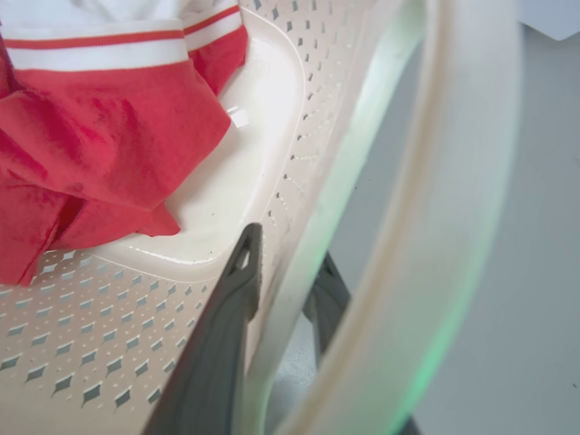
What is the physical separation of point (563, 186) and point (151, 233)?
43.8 cm

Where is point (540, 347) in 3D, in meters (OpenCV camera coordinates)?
(0.275, 0.143, 0.336)

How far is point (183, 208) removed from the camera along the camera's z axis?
0.233 metres

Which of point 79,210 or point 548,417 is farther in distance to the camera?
point 548,417

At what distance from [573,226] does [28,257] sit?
516mm

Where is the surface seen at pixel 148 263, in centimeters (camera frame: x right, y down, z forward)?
(-11.3, 3.7, 23.3)

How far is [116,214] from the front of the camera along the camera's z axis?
0.642 feet

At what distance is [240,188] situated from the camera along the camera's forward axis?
234 millimetres

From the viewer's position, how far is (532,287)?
34.7 cm

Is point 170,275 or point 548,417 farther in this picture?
point 548,417

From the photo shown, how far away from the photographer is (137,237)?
230mm

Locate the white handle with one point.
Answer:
(432, 241)

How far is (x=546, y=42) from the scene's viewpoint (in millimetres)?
337

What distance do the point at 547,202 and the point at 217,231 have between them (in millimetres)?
369

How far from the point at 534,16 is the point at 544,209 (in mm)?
205

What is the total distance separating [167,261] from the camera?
0.238 m

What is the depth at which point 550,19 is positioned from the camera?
0.300 metres
